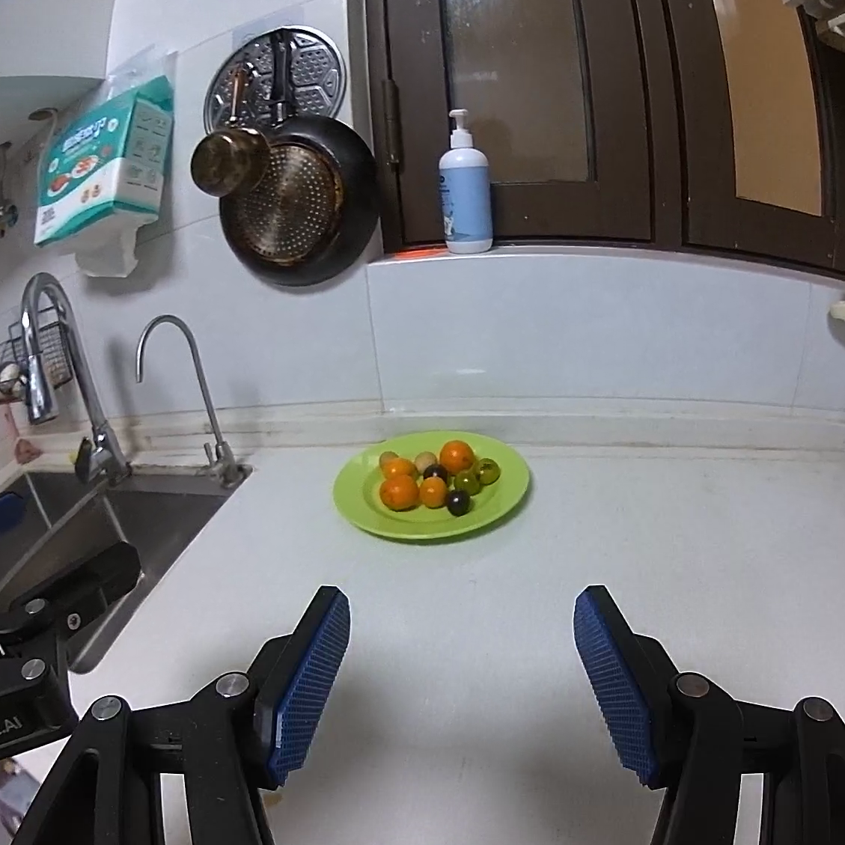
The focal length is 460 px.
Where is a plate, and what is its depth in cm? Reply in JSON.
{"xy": [357, 486], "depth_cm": 51.6}
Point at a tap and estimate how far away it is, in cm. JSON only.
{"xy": [99, 456], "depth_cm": 58.9}
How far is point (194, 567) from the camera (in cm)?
42.3
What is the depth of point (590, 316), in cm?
52.1
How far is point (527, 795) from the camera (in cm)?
22.4
